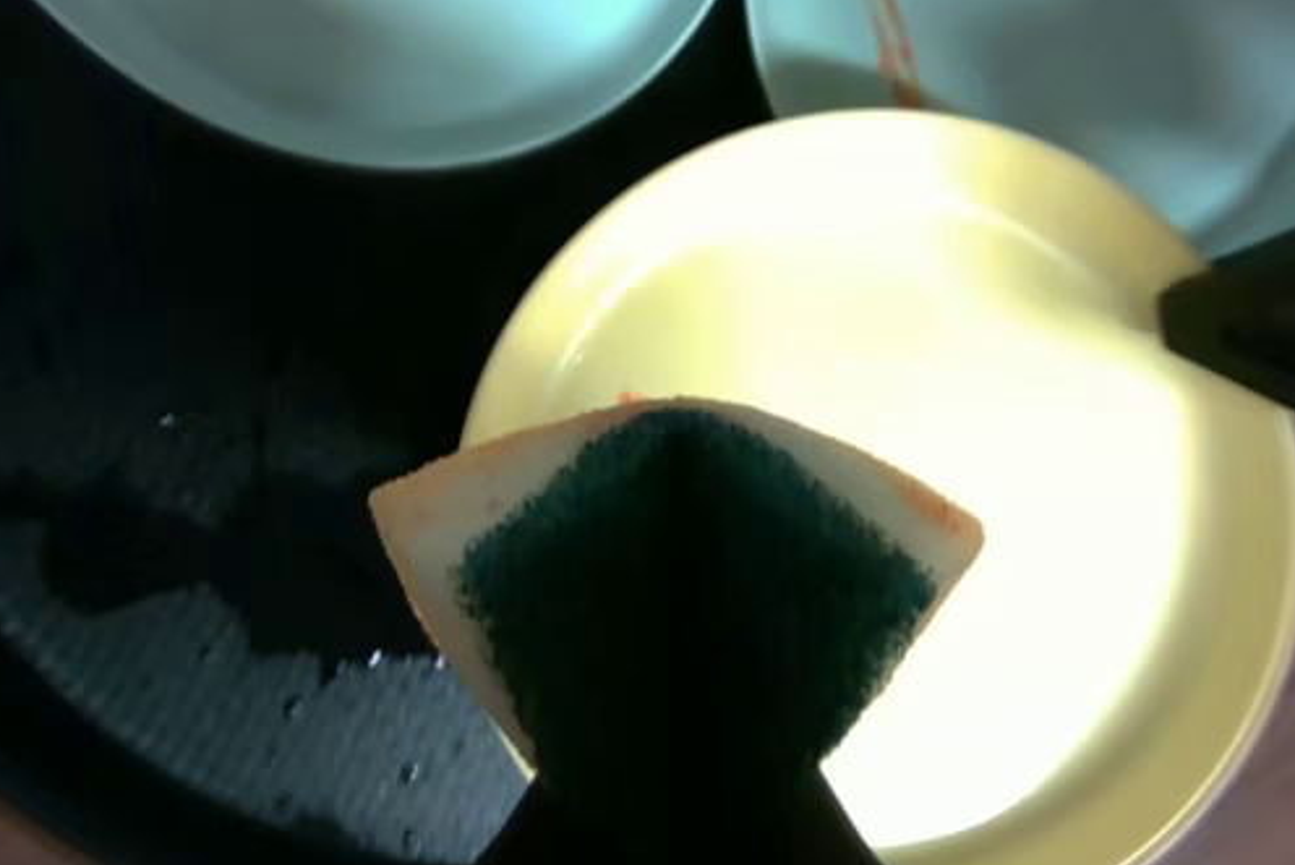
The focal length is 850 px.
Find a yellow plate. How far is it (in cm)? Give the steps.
Pixel: (881, 275)
Edge pixels: (660, 173), (1241, 759)
Size in pixels = sqrt((1241 - 660)^2 + (759 - 173)^2) = 825 px
Real size ≈ 18.0 cm
Depth = focal length * real size / size in pixels = 850 * 18.0 / 825 = 18.5 cm
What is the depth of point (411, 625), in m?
0.215
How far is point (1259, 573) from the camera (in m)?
0.189
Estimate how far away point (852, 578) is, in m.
0.069
